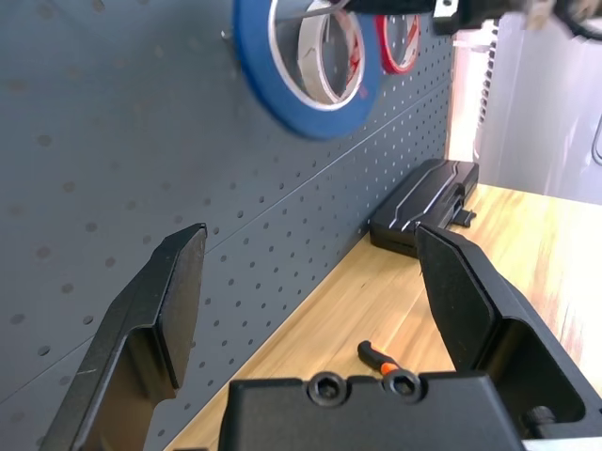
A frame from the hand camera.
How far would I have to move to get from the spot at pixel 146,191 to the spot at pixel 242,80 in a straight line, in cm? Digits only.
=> 11.1
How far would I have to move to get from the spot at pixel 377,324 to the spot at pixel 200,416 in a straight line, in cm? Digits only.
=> 19.3
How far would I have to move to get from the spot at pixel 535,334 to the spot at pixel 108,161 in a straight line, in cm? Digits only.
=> 21.2
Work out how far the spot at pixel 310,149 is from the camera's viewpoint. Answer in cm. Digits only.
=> 37.0
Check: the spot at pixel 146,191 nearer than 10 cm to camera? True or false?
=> False.
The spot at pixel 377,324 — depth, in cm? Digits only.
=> 39.1
